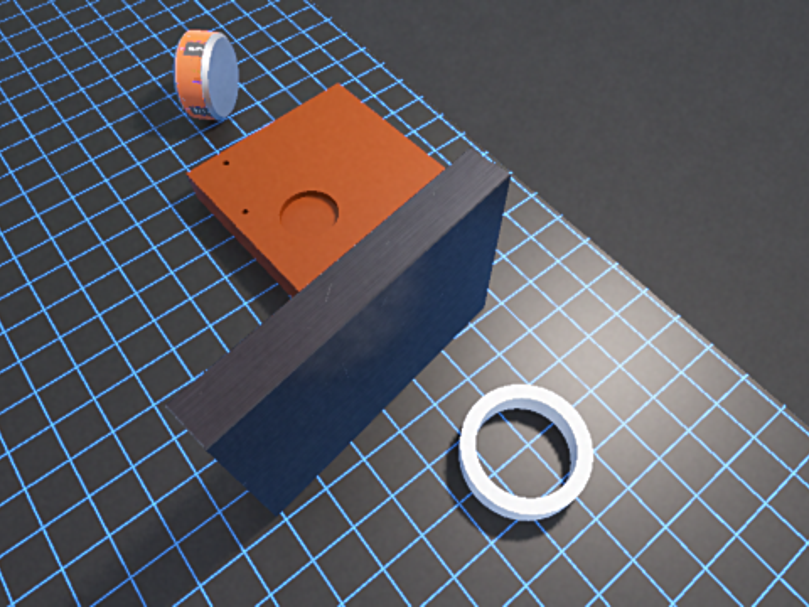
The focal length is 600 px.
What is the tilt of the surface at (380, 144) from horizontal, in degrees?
0 deg
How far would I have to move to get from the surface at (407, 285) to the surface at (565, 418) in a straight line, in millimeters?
180 millimetres
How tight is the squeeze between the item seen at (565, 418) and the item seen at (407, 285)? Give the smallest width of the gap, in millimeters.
56 millimetres
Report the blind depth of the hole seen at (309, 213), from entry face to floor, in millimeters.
8 millimetres
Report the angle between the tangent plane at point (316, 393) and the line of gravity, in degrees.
0 deg
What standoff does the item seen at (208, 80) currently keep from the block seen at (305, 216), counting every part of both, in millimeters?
54 millimetres
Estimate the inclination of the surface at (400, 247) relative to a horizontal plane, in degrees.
0 deg
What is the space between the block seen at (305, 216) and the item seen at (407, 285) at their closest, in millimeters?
62 millimetres
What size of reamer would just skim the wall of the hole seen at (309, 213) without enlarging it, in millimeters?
53 millimetres
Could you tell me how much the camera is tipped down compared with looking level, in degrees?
60 deg
